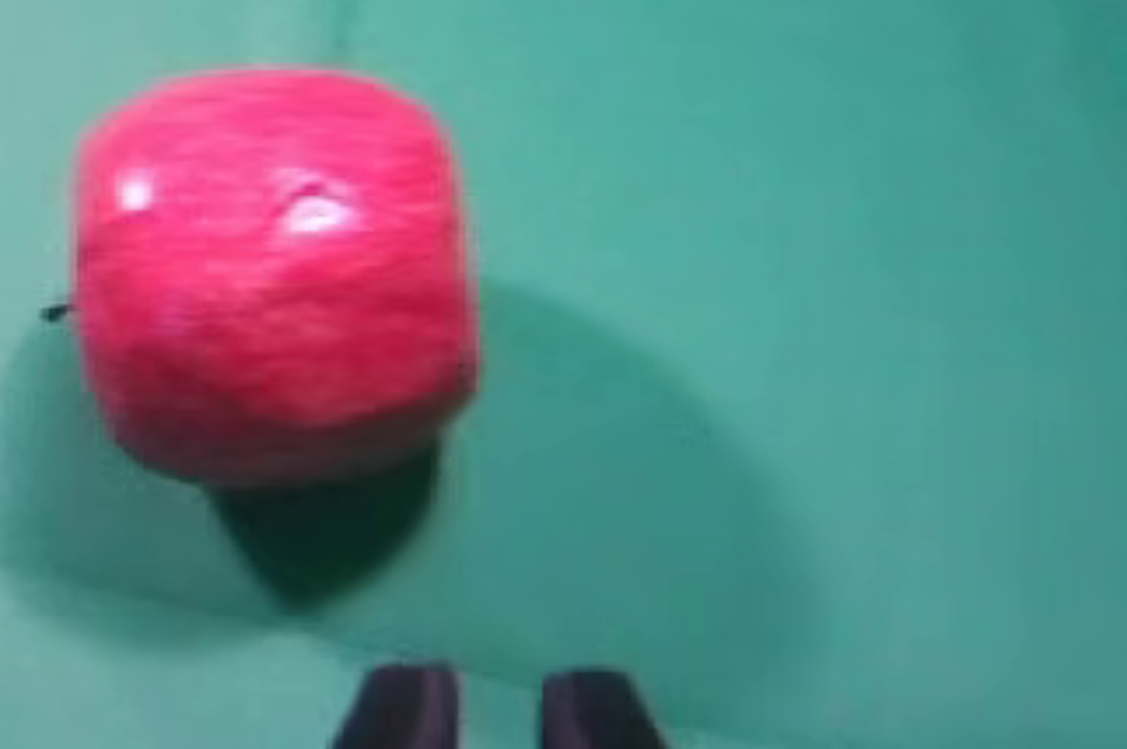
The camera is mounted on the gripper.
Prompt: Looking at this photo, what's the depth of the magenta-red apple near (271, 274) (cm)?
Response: About 27.7 cm

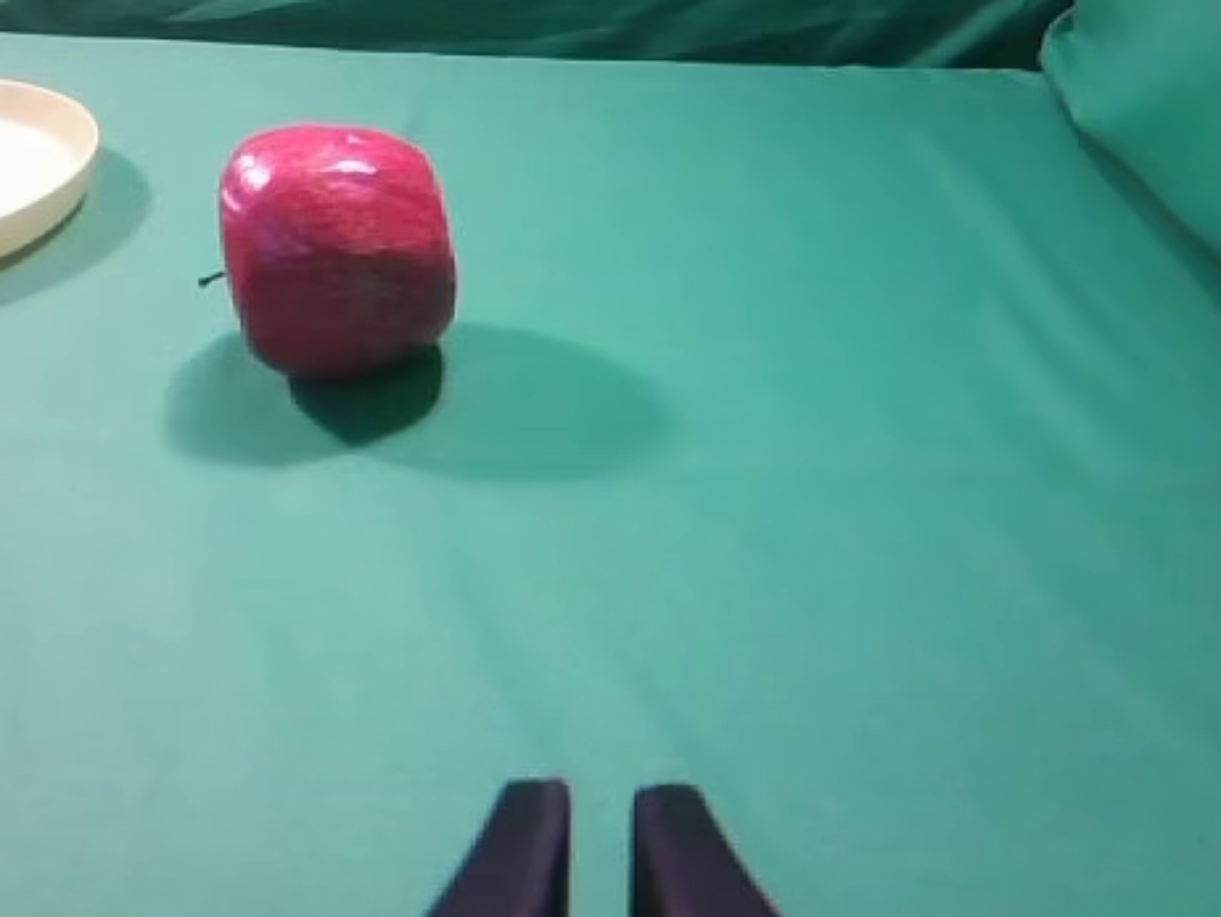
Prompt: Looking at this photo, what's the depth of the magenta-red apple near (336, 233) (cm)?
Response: About 37.8 cm

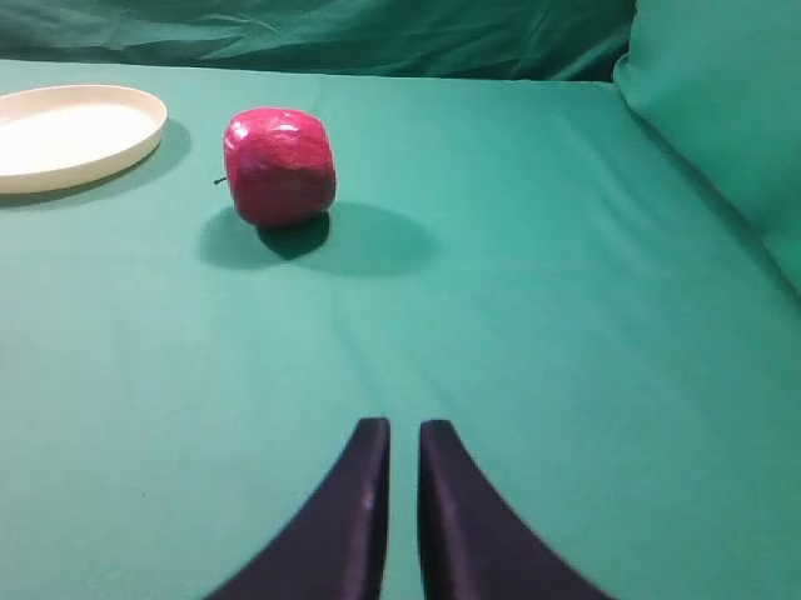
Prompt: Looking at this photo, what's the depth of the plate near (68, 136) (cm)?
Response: About 57.0 cm

